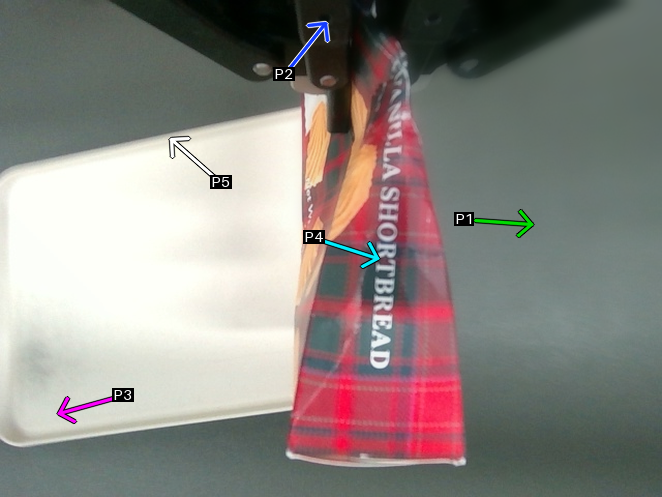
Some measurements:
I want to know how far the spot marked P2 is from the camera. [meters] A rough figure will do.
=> about 0.09 m
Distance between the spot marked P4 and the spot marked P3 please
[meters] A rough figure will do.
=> about 0.41 m
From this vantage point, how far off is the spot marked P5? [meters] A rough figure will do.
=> about 0.40 m
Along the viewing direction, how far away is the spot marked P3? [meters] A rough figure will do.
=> about 0.37 m
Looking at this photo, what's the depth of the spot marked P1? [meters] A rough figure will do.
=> about 0.35 m
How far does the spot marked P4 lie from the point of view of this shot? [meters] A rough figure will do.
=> about 0.09 m
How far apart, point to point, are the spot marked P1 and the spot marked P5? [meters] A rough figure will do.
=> about 0.35 m
